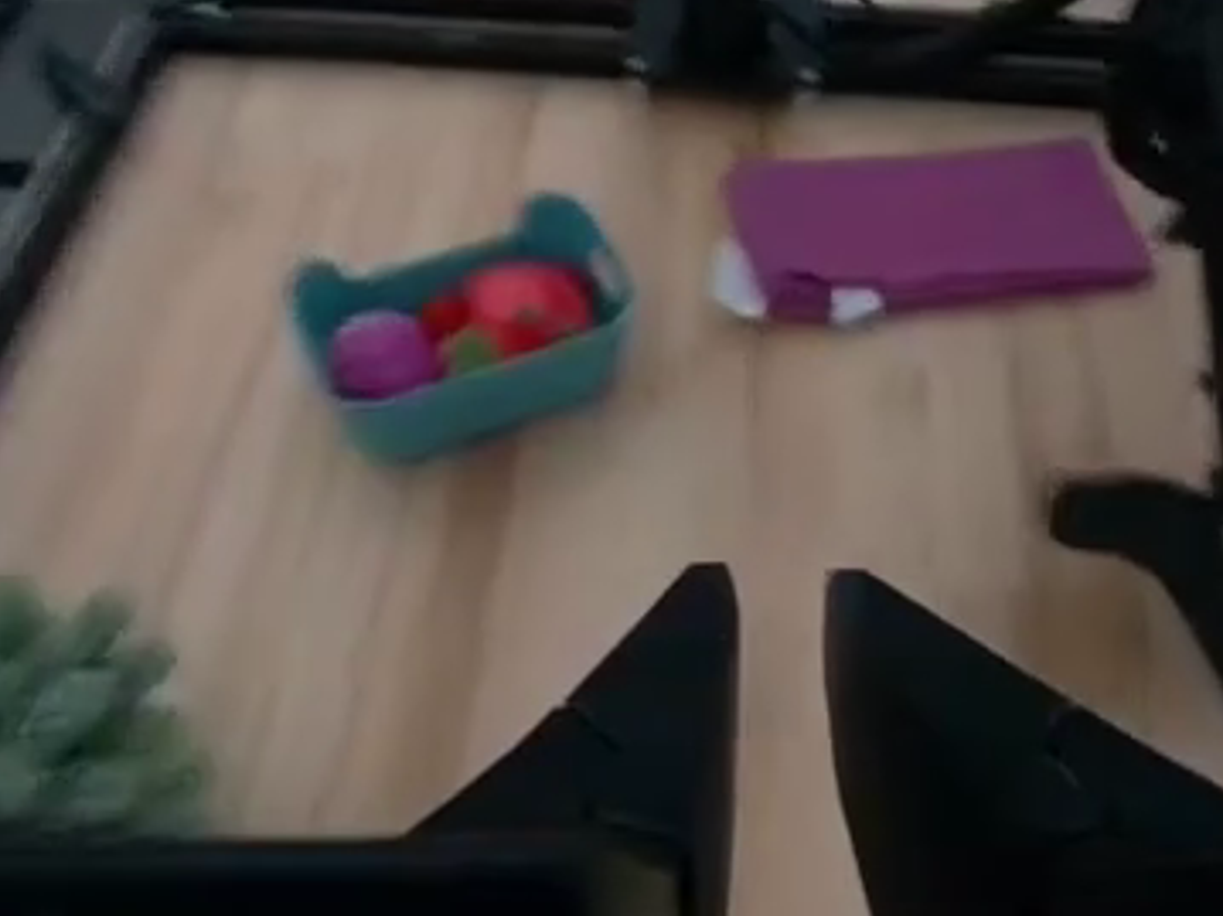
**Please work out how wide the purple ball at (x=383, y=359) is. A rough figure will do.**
Best guess: 2 inches.

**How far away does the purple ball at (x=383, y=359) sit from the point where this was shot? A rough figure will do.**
It's roughly 20 inches from the lens.

